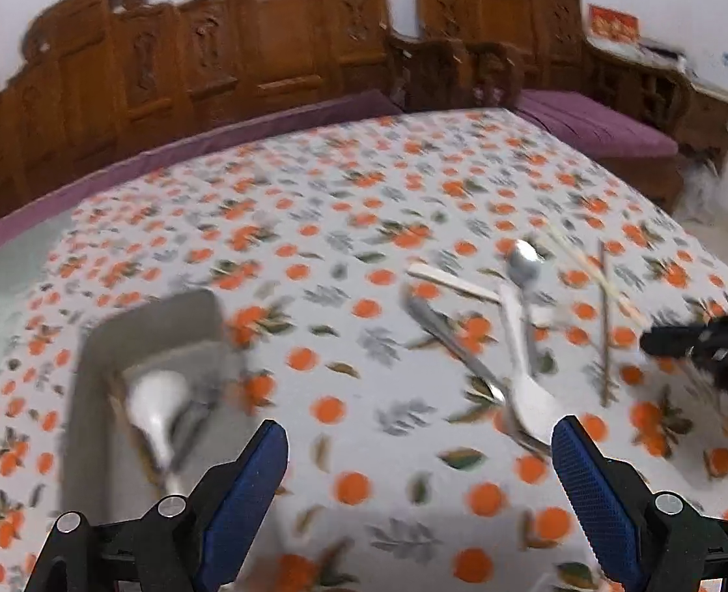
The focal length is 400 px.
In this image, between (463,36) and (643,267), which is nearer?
(643,267)

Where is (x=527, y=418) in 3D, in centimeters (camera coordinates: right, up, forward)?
(9.9, -7.5, 22.3)

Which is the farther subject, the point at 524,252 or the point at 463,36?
the point at 463,36

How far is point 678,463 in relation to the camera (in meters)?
0.185

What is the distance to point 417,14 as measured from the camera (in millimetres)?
1133

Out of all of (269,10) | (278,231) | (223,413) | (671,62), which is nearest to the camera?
(223,413)

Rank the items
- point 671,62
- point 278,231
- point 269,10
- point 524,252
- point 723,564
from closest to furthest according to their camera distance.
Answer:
point 723,564
point 524,252
point 278,231
point 269,10
point 671,62

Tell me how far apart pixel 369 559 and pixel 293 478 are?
6.7cm

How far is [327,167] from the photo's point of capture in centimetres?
53.5

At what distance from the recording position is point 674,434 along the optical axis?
201 millimetres

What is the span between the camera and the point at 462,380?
0.859 ft

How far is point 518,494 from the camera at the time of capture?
0.644 feet

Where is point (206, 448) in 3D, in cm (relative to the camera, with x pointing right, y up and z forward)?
(-10.6, -9.7, 23.5)

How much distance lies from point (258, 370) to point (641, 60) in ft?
5.467

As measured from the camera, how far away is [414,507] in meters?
0.200

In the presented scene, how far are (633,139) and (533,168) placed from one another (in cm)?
66.7

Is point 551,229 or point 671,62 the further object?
point 671,62

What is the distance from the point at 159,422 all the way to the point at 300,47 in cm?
123.2

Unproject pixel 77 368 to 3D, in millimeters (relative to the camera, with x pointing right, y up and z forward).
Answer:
(-209, -47, 232)

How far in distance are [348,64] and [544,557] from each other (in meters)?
1.340

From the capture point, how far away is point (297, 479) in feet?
0.723

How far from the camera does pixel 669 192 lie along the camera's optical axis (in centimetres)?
98.0

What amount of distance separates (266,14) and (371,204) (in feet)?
3.426
